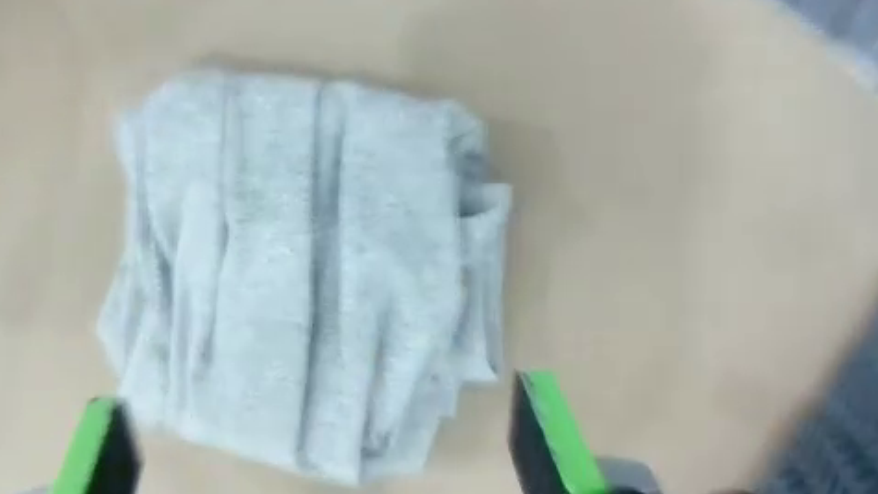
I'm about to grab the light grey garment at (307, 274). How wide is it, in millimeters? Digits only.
173
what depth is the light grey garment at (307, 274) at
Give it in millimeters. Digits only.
264
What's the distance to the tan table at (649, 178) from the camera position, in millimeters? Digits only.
279
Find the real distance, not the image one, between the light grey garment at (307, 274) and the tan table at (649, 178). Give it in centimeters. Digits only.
15.5
